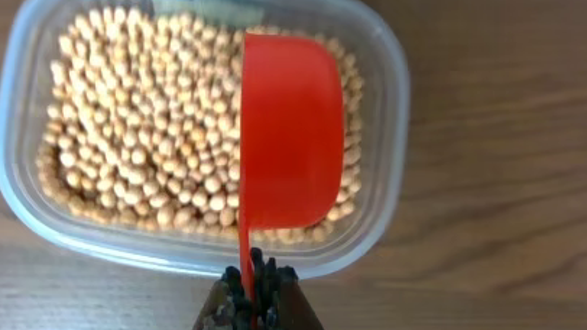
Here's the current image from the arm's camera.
- Let me know the depth of pixel (97, 38). [cm] Roughly is fine. Just the number.
= 19
- Let me know the depth of pixel (540, 274). [cm] Roughly is fine. Just the number.
= 28
- Let me know the depth of pixel (344, 38). [cm] Roughly is fine. Just the number.
= 20
- Let me know the depth of pixel (73, 285). [cm] Roughly is fine. Just the number.
= 24
